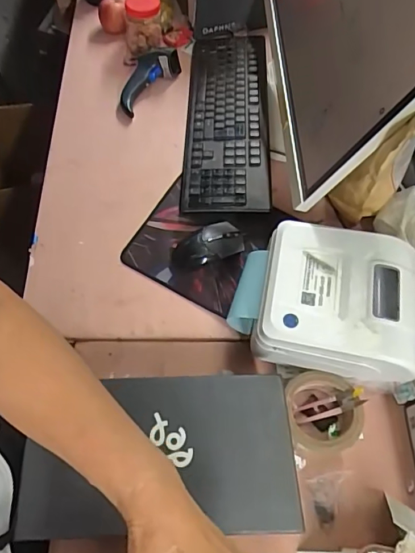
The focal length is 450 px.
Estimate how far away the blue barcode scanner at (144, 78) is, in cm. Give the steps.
Endpoints: (119, 104), (176, 49)
True span ~ 15.6 cm
Apparent span = sqrt((176 - 119)**2 + (104 - 49)**2) = 79 px
Distance from the camera = focal length * true span / apparent span = 450 * 15.6 / 79 = 88.9 cm
